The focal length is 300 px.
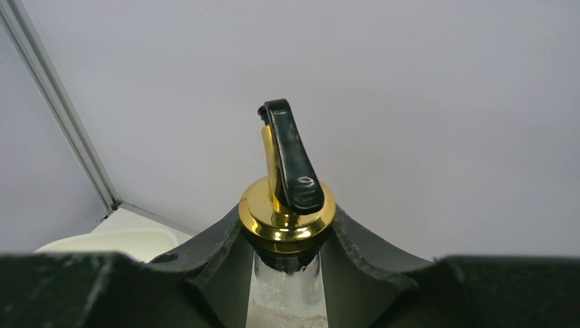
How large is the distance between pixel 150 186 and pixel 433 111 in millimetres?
583

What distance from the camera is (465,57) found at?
0.942 ft

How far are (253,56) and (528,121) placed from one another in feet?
1.03

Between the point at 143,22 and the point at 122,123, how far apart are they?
0.23 meters

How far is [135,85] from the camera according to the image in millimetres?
485

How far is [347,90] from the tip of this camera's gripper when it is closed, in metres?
0.24

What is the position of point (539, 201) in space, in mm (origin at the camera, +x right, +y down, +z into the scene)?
(290, 41, 340)

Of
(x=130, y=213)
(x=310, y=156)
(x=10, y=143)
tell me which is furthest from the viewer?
(x=130, y=213)

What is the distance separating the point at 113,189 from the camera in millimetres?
727

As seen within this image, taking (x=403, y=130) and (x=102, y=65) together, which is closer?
(x=403, y=130)

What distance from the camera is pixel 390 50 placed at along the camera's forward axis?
0.31m

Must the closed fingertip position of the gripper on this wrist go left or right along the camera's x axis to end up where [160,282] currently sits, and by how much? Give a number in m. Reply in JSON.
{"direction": "left", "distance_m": 0.018}

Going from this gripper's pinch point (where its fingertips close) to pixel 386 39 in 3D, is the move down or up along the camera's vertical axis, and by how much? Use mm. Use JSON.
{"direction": "up", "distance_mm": 150}

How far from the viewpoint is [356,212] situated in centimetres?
46.0

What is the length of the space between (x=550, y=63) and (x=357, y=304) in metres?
0.32

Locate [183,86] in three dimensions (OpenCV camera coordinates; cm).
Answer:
(-16.2, -12.1, 44.5)

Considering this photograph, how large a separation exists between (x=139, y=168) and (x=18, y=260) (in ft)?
2.17

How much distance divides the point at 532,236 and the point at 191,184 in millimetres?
552

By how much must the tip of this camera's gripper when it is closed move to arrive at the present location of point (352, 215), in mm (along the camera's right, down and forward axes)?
(99, 60, 317)

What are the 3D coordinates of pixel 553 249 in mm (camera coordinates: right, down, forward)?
(330, 104, 367)

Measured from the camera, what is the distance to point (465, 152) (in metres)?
0.34

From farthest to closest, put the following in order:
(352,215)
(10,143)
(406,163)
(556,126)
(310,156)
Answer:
(10,143) > (352,215) > (310,156) > (406,163) > (556,126)

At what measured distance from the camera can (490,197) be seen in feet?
1.18

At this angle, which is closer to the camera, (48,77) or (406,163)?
(406,163)

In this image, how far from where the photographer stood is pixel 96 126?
599 mm

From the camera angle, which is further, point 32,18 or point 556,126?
point 32,18

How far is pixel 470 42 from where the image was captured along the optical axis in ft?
0.92
